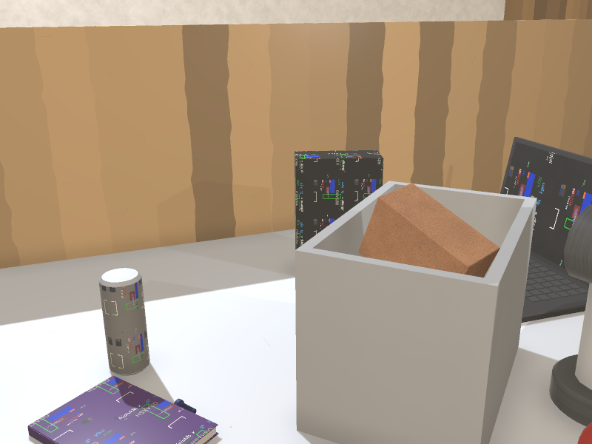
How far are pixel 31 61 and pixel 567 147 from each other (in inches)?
49.29

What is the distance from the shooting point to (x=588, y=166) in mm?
1040

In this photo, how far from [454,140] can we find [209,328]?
789 millimetres

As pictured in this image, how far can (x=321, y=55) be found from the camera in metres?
1.246

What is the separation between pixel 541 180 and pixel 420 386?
67.7 centimetres

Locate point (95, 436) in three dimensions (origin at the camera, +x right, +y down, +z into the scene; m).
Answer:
(-0.219, 0.235, 0.669)

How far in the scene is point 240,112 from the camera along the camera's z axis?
1.221m

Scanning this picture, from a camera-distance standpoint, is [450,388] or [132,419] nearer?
[450,388]

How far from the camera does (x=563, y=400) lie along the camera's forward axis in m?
0.716

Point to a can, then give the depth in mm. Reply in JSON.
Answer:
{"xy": [124, 320], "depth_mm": 775}

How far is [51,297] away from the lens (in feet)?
3.378

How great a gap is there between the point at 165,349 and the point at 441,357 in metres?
0.431

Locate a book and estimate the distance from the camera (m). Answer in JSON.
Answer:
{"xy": [121, 419], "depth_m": 0.698}

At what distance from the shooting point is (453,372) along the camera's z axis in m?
0.586

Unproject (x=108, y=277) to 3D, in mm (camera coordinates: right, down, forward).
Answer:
(-238, 70, 777)

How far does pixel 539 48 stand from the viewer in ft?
4.699

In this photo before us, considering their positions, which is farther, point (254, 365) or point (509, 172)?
point (509, 172)

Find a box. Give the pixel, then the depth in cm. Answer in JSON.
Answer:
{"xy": [425, 234], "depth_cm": 62.0}

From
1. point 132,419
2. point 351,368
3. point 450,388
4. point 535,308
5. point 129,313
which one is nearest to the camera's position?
point 450,388

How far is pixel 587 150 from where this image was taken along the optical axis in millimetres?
1581
